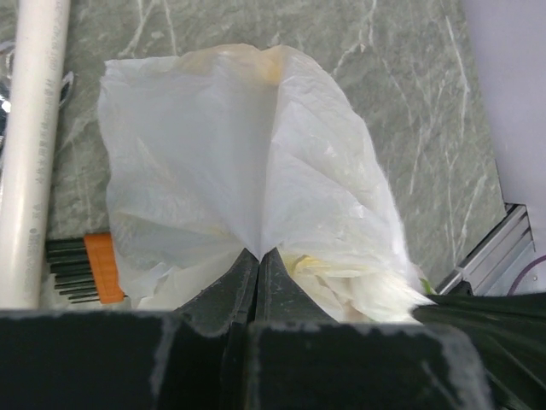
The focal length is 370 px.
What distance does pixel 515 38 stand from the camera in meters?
0.485

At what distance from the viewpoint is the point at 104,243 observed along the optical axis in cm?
26.0

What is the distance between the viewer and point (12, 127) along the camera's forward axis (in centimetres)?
21.3

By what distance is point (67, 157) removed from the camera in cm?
25.4

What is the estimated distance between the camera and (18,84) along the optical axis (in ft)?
0.697

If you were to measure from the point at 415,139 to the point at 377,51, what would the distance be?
11.3cm

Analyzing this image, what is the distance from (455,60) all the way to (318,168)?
40.2cm

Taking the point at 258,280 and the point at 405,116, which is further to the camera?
the point at 405,116

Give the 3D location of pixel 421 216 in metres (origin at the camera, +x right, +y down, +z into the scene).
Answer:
(0.187, 0.014, 0.458)

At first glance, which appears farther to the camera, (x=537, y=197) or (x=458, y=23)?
(x=537, y=197)

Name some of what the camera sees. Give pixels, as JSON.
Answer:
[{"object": "plastic bag", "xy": [242, 162]}]

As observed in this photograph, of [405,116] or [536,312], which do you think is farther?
[405,116]

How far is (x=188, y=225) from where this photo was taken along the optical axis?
18.5 cm

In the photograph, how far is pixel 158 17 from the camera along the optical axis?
0.912 ft

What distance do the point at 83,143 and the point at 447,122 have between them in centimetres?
42.1

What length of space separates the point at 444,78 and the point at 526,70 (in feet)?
0.448

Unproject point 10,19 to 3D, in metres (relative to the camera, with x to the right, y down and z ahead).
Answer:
(-0.165, -0.117, 0.232)

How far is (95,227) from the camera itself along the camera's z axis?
0.874 feet
